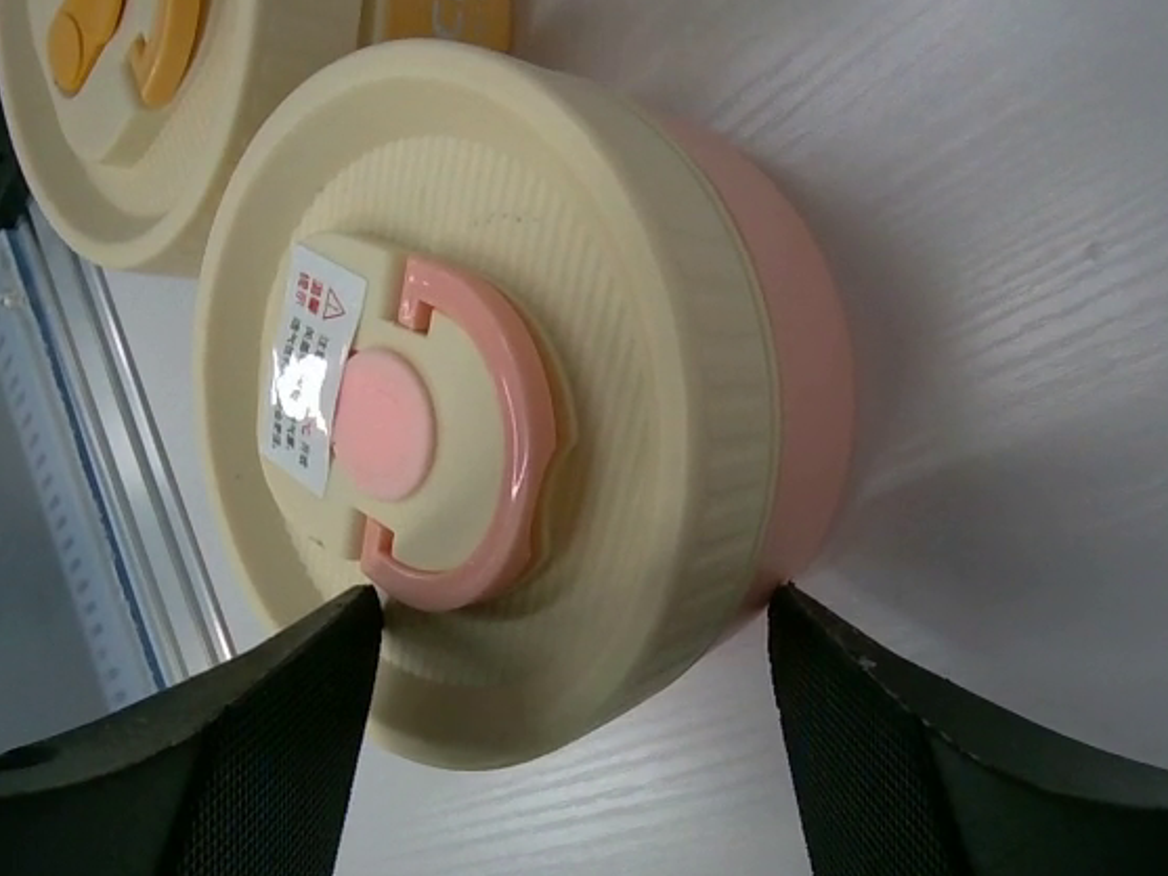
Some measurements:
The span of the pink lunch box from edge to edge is 11.9 centimetres.
